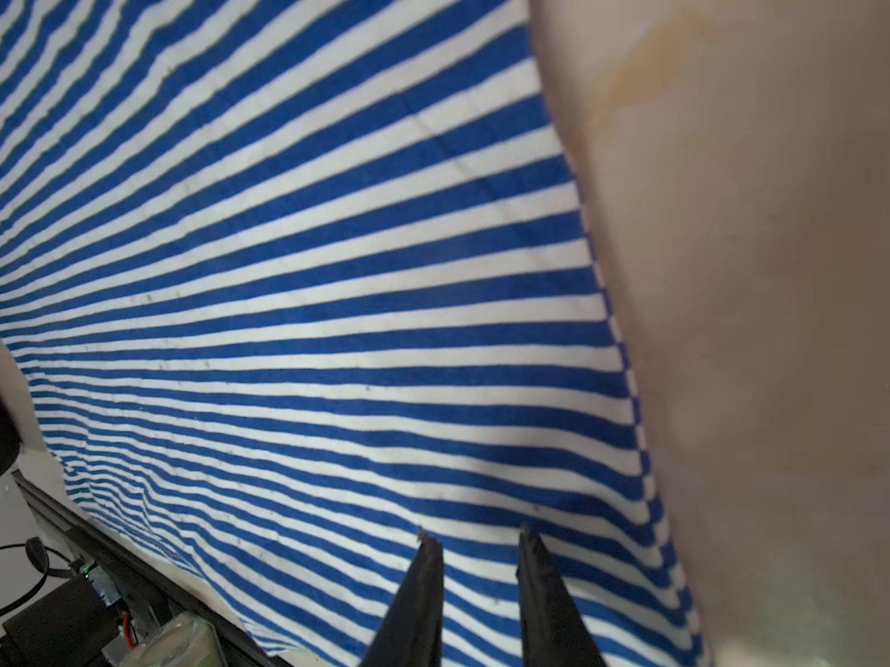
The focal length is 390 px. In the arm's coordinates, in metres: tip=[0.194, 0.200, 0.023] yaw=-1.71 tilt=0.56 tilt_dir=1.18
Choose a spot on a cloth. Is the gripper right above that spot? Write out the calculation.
Cloth: pixel (263, 202)
Going straight down, the gripper lands at: (497, 522)
Gap right in the picture ≈ -0.065 m
Gap up in the picture ≈ 0.076 m
Picture right, in the arm's axes = (cos(yaw), sin(yaw)) = (cos(-1.71), sin(-1.71)) = (-0.139, -0.990)
Picture up, in the arm's axes = (-sin(yaw), cos(yaw)) = (0.990, -0.139)
Move = gap right × picture right + gap up × picture up = -0.065 × (-0.139, -0.990) + 0.076 × (0.990, -0.139) = (0.084, 0.054) m
Goal = tip + move = (0.194, 0.200) + (0.084, 0.054) = (0.278, 0.254) m
Distance to move = √(0.084² + 0.054²) = 0.100 m
Lined up (within 0.02 m)? 0.100 ≥ 0.02, so no
